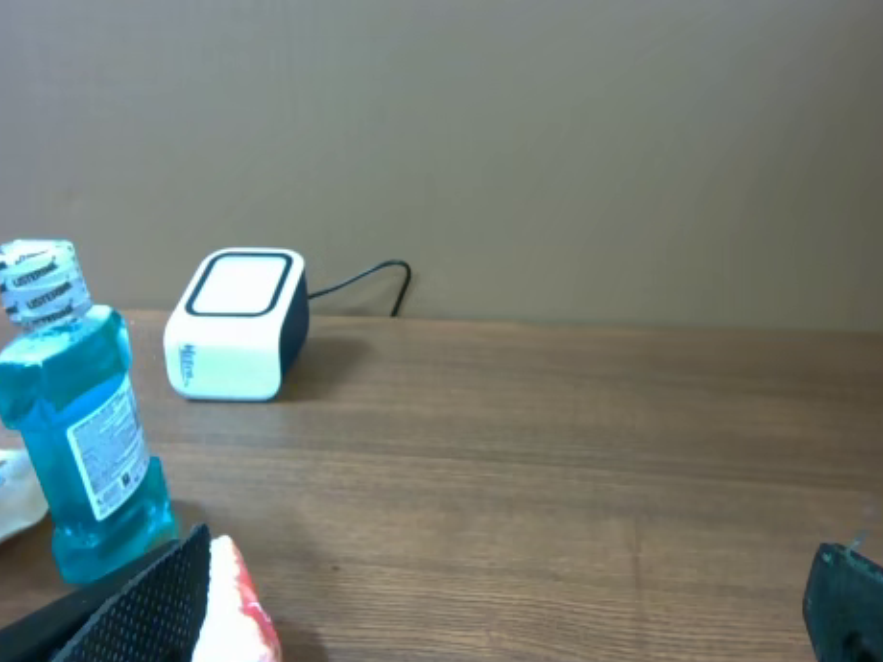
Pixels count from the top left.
**To bring the bottle at pixel column 58, row 382 and the gripper together by moving only the bottle at pixel column 58, row 382, which way should it go in the camera view: right or left?**
right

**If you guide a person sharing the camera's view toward the white barcode scanner by clock directions, with 12 straight ahead, is it closer to 3 o'clock or 9 o'clock?**
9 o'clock

**From the camera's view, if the gripper moved a little rightward, would the space between it and the white barcode scanner get smaller or larger?**
larger

**If a cord tied at the lens exactly reached the white barcode scanner, would it be too short for the bottle at pixel column 58, row 382?**
no

